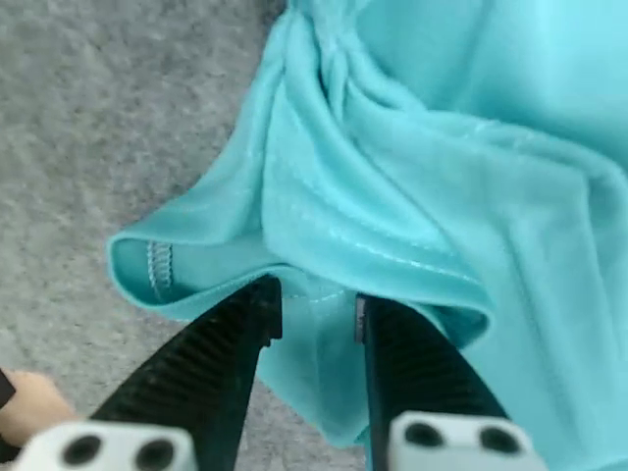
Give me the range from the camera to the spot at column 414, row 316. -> 11.3 centimetres
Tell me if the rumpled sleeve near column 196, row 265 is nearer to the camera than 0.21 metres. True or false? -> true
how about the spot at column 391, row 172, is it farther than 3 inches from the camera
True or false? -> true
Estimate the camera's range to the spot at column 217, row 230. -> 11.3 centimetres
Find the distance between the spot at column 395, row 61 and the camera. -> 9.3 centimetres
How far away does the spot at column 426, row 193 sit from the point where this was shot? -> 10.6 centimetres
